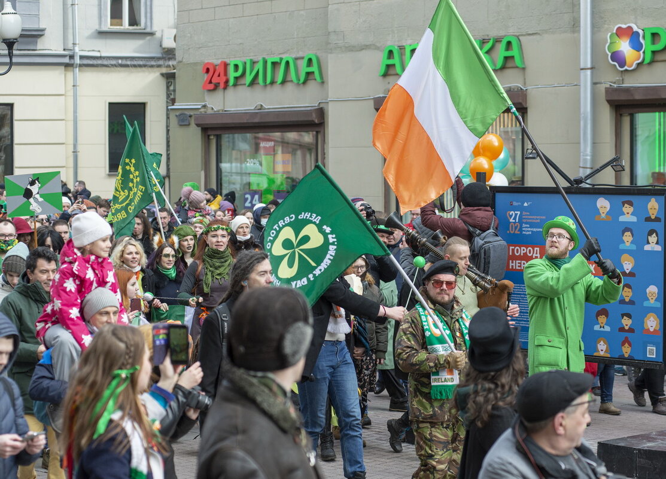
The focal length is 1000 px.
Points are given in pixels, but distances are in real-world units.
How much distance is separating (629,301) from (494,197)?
1490 mm

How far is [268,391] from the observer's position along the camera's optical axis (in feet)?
8.91

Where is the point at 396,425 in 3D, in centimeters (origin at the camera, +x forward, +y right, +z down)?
(827, 52, 153)

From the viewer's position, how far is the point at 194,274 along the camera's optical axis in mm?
9266

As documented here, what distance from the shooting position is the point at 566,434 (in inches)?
145

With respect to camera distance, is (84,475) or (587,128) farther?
(587,128)

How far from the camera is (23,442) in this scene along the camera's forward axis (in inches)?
173

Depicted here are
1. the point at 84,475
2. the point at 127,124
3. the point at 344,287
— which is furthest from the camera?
the point at 127,124

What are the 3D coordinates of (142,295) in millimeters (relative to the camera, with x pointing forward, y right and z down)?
(9508, -1803, 527)

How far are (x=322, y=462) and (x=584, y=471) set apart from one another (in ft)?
15.1

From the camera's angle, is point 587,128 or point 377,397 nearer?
point 377,397

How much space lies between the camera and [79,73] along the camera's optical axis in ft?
80.0

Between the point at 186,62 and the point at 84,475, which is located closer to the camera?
the point at 84,475

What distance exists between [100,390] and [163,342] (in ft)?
1.52

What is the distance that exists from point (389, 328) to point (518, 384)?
5.09 metres

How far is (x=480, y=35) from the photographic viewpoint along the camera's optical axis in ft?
52.0

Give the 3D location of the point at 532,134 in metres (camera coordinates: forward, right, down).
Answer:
(15.53, 3.08, -1.63)

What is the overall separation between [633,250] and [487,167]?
460 centimetres

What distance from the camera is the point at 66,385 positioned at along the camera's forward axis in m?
5.61

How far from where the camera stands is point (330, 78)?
1755 cm

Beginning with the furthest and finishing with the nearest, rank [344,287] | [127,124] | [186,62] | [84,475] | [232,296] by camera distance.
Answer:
[186,62], [127,124], [344,287], [232,296], [84,475]

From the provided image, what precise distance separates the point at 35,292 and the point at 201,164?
517 inches

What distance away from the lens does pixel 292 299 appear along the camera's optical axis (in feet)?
9.16
